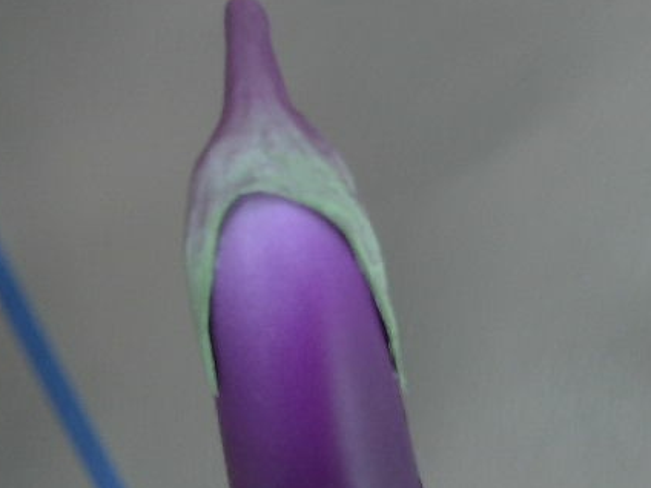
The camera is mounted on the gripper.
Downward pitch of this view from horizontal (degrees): 81 deg
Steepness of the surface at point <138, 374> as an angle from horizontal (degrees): 0 deg
